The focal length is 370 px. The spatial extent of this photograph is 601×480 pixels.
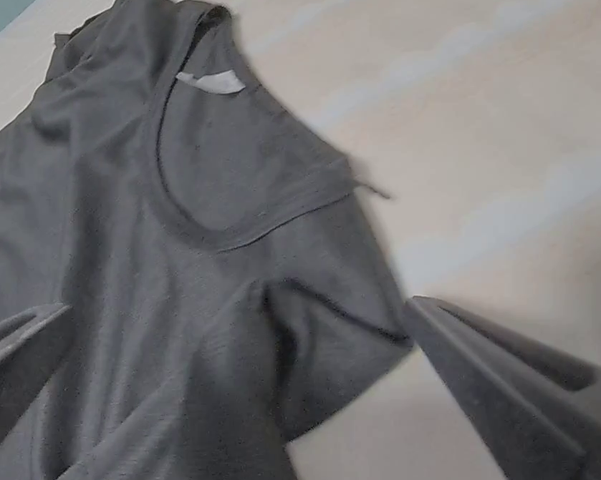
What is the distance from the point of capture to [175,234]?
0.16m

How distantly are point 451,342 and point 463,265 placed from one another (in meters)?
0.04

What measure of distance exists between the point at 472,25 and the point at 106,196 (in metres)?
0.21

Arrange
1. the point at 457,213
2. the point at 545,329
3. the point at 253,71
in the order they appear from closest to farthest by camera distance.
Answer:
the point at 545,329
the point at 457,213
the point at 253,71

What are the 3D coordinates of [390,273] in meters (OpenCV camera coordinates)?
(0.028, 0.011, 0.121)

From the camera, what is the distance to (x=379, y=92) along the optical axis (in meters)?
0.15

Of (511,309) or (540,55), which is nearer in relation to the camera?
(511,309)

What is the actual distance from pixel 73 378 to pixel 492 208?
175 mm

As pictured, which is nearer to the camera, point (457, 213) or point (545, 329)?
point (545, 329)

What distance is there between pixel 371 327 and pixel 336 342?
1.1cm

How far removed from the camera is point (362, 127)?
14.8cm

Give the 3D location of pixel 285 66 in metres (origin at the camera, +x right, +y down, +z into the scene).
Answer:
(-0.006, -0.090, 0.181)

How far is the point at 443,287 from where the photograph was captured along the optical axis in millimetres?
114

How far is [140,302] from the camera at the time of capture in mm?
151

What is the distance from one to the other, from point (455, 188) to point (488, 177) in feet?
0.04

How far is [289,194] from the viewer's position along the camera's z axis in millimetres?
141

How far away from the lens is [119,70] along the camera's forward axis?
0.24 metres

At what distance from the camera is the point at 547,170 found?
0.366 feet

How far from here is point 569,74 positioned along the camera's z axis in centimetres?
11.7

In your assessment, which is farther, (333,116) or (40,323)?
(333,116)

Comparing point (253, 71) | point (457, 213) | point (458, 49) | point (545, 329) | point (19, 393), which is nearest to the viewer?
point (19, 393)

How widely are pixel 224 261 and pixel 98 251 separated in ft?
0.26

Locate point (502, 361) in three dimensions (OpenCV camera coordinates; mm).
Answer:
(40, 26, 73)
